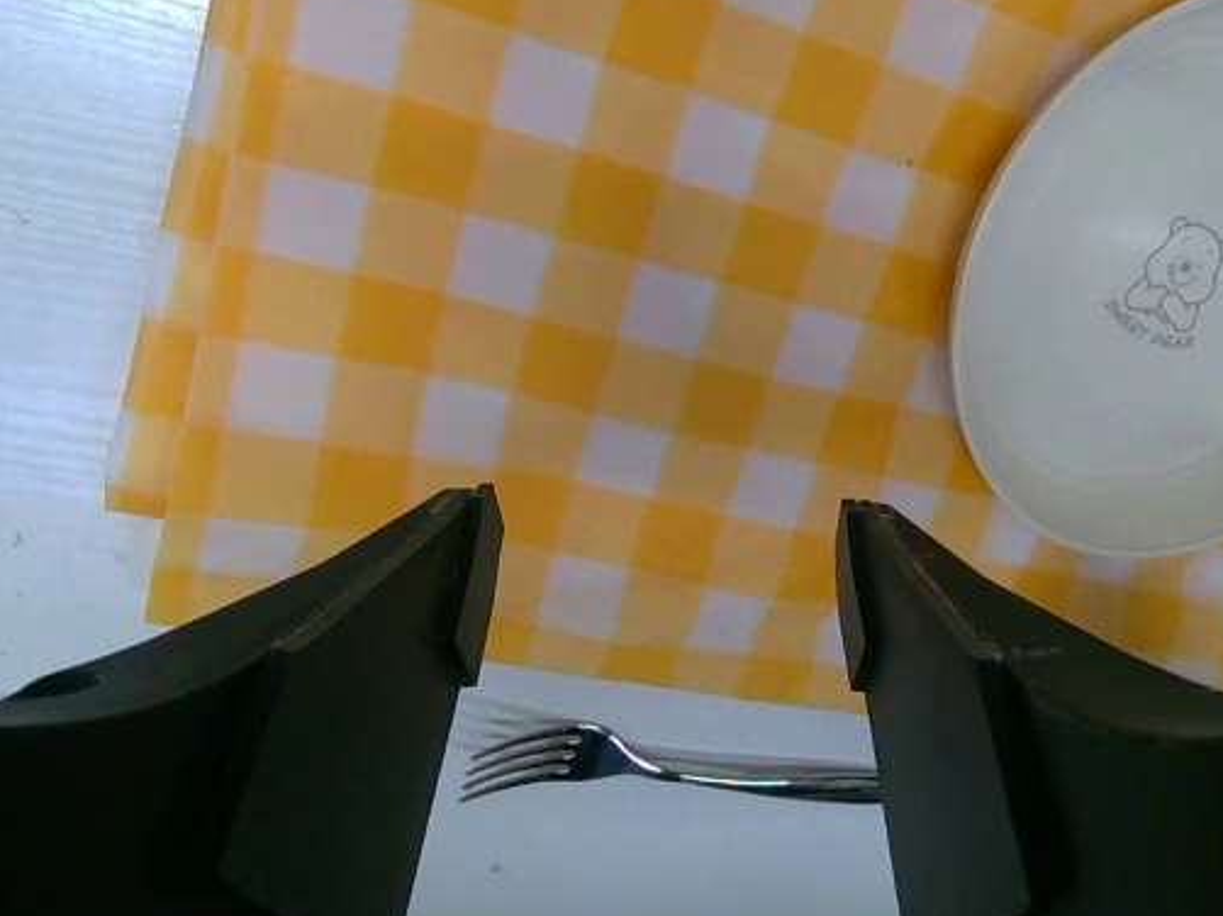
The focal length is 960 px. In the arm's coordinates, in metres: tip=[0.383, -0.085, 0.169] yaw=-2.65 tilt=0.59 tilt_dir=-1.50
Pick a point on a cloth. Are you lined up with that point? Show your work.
Cloth: at (598, 127)
Going straight down, the gripper lands at: (549, 302)
Offset right in the picture ≈ 0.017 m
Offset up in the picture ≈ 0.050 m
Picture right, in the arm's axes = (cos(yaw), sin(yaw)) = (cos(-2.65), sin(-2.65)) = (-0.882, -0.472)
Picture up, in the arm's axes = (-sin(yaw), cos(yaw)) = (0.472, -0.882)
Move = offset right * picture right + offset up * picture up = 0.017 * (-0.882, -0.472) + 0.050 * (0.472, -0.882) = (0.009, -0.052) m
Goal = tip + move = (0.383, -0.085) + (0.009, -0.052) = (0.392, -0.137) m
Length of the move = sqrt(0.009^2 + (-0.052)^2) = 0.053 m
Lined up (within 0.02 m)? 0.053 >= 0.02, so no
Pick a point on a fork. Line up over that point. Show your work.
Fork: at (578, 753)
Going straight down, the gripper lands at: (549, 302)
Offset right in the picture ≈ 0.004 m
Offset up in the picture ≈ -0.175 m
Picture right, in the arm's axes = (cos(yaw), sin(yaw)) = (cos(-2.65), sin(-2.65)) = (-0.882, -0.472)
Picture up, in the arm's axes = (-sin(yaw), cos(yaw)) = (0.472, -0.882)
Move = offset right * picture right + offset up * picture up = 0.004 * (-0.882, -0.472) + (-0.175) * (0.472, -0.882) = (-0.086, 0.152) m
Goal = tip + move = (0.383, -0.085) + (-0.086, 0.152) = (0.297, 0.067) m
Length of the move = sqrt((-0.086)^2 + 0.152^2) = 0.175 m
Lined up already (within 0.02 m)? 0.175 >= 0.02, so no
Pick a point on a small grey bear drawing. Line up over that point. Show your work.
Small grey bear drawing: at (1173, 291)
Going straight down, the gripper lands at: (549, 302)
Offset right in the picture ≈ 0.219 m
Offset up in the picture ≈ -0.007 m
Picture right, in the arm's axes = (cos(yaw), sin(yaw)) = (cos(-2.65), sin(-2.65)) = (-0.882, -0.472)
Picture up, in the arm's axes = (-sin(yaw), cos(yaw)) = (0.472, -0.882)
Move = offset right * picture right + offset up * picture up = 0.219 * (-0.882, -0.472) + (-0.007) * (0.472, -0.882) = (-0.196, -0.097) m
Goal = tip + move = (0.383, -0.085) + (-0.196, -0.097) = (0.187, -0.182) m
Length of the move = sqrt((-0.196)^2 + (-0.097)^2) = 0.219 m
Lined up already (within 0.02 m)? 0.219 >= 0.02, so no
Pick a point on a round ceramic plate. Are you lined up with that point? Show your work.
Round ceramic plate: at (1216, 244)
Going straight down, the gripper lands at: (549, 302)
Offset right in the picture ≈ 0.233 m
Offset up in the picture ≈ 0.009 m
Picture right, in the arm's axes = (cos(yaw), sin(yaw)) = (cos(-2.65), sin(-2.65)) = (-0.882, -0.472)
Picture up, in the arm's axes = (-sin(yaw), cos(yaw)) = (0.472, -0.882)
Move = offset right * picture right + offset up * picture up = 0.233 * (-0.882, -0.472) + 0.009 * (0.472, -0.882) = (-0.201, -0.118) m
Goal = tip + move = (0.383, -0.085) + (-0.201, -0.118) = (0.182, -0.203) m
Length of the move = sqrt((-0.201)^2 + (-0.118)^2) = 0.233 m
Lined up (within 0.02 m)? 0.233 >= 0.02, so no
